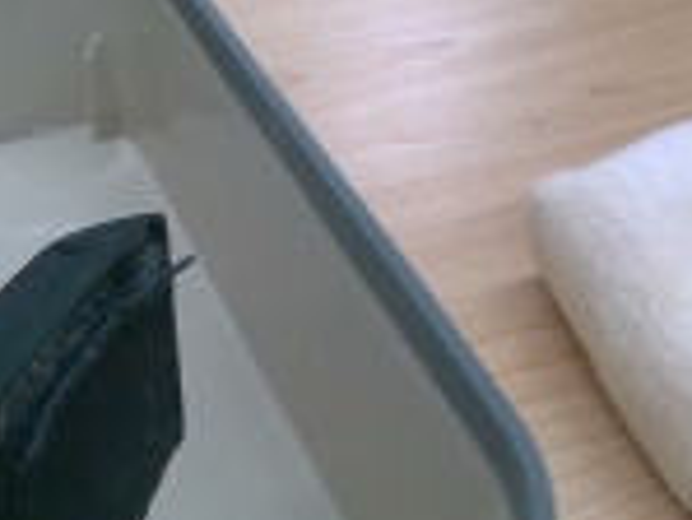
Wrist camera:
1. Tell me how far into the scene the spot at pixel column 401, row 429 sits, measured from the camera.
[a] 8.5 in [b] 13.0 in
[a]
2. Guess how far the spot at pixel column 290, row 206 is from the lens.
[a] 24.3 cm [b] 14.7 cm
[a]
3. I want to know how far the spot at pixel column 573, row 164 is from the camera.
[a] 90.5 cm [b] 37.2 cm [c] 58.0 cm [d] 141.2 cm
[b]
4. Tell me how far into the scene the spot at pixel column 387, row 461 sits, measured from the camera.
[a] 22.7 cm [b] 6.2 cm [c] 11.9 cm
[a]
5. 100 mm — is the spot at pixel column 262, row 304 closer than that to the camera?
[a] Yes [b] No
[b]
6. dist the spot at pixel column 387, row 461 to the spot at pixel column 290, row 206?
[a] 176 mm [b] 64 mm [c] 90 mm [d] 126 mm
[b]
